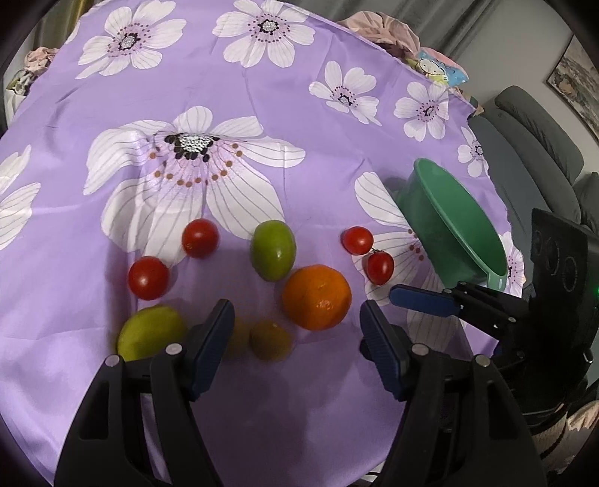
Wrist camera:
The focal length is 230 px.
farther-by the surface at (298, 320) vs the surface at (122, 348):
61 mm
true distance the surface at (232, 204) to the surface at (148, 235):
80 mm
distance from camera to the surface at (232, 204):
198 mm
